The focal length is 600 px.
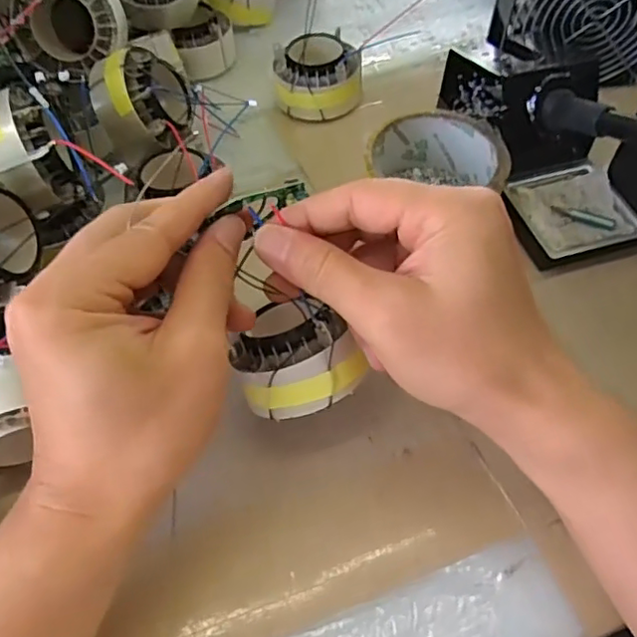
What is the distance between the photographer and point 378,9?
0.555m

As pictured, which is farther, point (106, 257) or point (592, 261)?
point (592, 261)

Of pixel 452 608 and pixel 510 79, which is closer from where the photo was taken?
pixel 452 608

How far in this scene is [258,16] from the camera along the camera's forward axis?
0.527 m

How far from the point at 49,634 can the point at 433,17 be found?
54.6 centimetres

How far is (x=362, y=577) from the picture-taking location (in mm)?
276

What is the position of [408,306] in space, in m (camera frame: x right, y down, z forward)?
(0.033, -0.005, 0.218)

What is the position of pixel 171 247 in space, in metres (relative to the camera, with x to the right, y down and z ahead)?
(-0.055, -0.027, 0.225)

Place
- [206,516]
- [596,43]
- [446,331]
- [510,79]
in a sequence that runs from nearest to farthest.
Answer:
[446,331] → [206,516] → [510,79] → [596,43]

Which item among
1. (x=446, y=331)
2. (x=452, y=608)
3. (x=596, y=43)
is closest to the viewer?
(x=446, y=331)

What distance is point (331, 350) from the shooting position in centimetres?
27.2

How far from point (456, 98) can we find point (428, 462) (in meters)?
0.274

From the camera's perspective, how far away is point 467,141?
0.387 metres

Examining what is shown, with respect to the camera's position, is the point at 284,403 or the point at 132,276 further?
the point at 284,403

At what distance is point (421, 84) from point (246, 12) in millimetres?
172

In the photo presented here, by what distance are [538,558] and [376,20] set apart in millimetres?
469

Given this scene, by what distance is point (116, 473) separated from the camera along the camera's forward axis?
0.673 ft

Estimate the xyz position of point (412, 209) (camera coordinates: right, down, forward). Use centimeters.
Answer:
(3.6, -4.2, 23.1)

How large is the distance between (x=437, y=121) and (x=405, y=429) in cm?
20.2

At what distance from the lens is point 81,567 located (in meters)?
0.202

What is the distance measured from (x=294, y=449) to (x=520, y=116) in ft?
0.783

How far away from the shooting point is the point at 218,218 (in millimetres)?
247

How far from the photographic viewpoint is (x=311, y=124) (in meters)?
0.451
